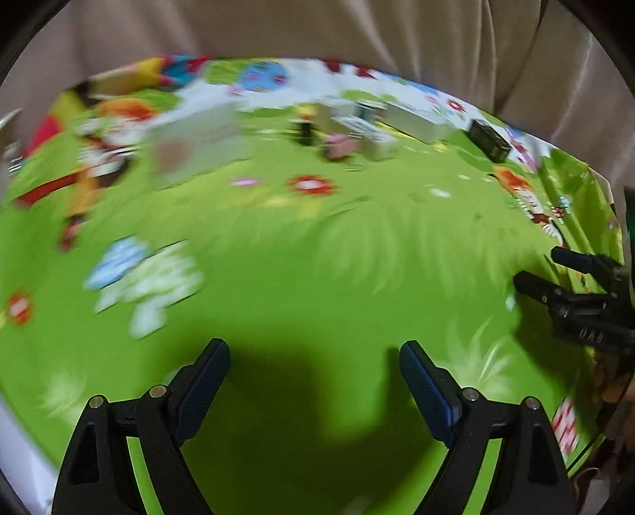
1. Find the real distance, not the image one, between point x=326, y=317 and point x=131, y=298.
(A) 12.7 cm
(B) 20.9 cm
(A) 12.7 cm
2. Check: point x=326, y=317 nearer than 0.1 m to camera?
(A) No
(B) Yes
(A) No
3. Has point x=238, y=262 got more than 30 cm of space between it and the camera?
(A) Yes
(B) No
(B) No
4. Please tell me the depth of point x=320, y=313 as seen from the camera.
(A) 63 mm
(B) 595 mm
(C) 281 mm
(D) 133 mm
(D) 133 mm
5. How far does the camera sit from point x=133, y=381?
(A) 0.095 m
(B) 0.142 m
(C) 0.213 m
(A) 0.095 m
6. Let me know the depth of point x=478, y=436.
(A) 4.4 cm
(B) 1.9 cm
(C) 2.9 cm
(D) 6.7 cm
(A) 4.4 cm
